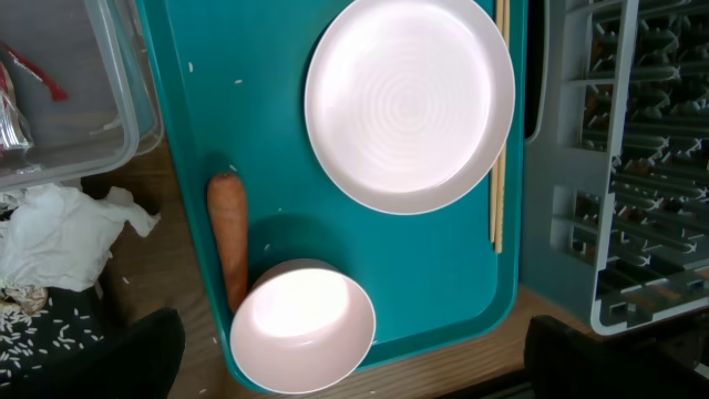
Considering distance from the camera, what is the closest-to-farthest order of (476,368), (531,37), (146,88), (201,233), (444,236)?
(146,88) → (201,233) → (531,37) → (444,236) → (476,368)

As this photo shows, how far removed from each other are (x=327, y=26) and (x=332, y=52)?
2.1 centimetres

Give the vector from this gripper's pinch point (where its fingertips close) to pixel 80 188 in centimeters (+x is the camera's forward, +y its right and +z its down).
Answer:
(12.3, -16.8, -4.1)

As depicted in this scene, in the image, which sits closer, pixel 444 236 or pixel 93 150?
pixel 93 150

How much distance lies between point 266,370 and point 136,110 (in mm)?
232

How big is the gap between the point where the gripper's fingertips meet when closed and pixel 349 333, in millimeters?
250

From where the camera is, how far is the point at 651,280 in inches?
14.67

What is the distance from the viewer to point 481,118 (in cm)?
33.4

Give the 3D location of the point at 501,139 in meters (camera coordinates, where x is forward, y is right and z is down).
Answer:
(0.336, 0.137, -0.057)

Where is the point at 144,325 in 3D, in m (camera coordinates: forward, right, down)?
(0.080, -0.047, 0.028)

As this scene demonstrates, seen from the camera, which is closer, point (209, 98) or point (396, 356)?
point (209, 98)

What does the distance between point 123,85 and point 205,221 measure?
0.453 ft

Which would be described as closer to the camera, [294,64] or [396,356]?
[294,64]

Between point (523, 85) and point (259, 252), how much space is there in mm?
281

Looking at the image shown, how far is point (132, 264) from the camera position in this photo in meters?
0.30

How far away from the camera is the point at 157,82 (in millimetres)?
253

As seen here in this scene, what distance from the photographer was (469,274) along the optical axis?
0.38 metres

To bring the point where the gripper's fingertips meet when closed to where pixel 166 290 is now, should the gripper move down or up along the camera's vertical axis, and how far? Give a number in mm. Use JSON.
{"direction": "down", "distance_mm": 45}

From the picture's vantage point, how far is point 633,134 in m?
0.37

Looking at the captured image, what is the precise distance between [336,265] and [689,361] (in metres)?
0.46

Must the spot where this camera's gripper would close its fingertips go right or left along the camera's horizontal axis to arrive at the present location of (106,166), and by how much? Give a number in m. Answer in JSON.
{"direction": "left", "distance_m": 0.129}

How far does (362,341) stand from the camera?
1.047 ft

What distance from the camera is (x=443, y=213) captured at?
1.159 feet

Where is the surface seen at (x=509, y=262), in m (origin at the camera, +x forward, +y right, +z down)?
(0.382, 0.164, 0.066)

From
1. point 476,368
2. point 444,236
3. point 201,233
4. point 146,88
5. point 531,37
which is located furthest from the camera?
point 476,368

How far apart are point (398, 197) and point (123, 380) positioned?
277 millimetres

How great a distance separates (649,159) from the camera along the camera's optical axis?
374 mm
